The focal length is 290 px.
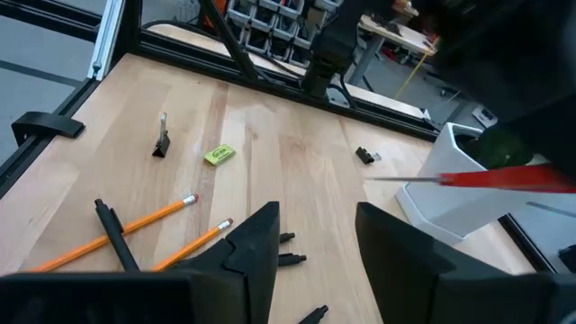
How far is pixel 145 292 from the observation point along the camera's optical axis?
0.116 ft

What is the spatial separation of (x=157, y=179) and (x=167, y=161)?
33 mm

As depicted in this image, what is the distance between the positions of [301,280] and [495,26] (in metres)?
0.28

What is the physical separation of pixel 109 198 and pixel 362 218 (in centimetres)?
29.0

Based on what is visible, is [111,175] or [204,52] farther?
[204,52]

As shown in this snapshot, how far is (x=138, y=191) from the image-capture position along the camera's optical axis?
316 mm

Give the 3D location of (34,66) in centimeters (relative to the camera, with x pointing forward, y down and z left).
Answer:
(163.7, -55.1, 144.6)

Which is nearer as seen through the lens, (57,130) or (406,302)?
(406,302)

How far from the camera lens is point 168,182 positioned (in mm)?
340

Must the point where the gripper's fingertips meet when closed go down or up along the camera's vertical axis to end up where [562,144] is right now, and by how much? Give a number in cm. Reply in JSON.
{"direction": "up", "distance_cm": 2.6}

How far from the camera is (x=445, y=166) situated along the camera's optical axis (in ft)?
1.29

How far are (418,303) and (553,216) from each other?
345.8 centimetres

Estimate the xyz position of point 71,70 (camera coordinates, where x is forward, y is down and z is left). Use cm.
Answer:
(172.2, -55.4, 130.2)

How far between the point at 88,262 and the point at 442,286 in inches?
11.25

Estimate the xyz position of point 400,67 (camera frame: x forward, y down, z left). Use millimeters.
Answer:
(4255, -1412, -1623)

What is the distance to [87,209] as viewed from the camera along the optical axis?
11.08 inches

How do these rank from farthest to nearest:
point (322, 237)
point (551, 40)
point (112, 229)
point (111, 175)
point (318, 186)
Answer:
point (318, 186) > point (322, 237) > point (111, 175) > point (112, 229) > point (551, 40)

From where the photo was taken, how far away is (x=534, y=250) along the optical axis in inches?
19.27

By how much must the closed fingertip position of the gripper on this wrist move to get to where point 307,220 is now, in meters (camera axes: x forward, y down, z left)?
(0.268, 0.055, -0.013)

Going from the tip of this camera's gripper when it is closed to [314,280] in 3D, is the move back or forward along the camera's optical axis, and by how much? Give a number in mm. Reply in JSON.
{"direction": "forward", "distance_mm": 207}

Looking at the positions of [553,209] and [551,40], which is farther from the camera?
[553,209]

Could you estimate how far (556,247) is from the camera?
87.13 inches

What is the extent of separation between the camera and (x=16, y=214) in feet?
0.83

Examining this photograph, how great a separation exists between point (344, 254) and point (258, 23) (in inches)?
75.29

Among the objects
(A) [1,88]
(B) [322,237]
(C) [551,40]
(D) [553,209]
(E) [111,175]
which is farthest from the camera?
(D) [553,209]

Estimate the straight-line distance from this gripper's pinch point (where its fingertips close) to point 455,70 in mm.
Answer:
93

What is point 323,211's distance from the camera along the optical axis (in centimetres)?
40.0
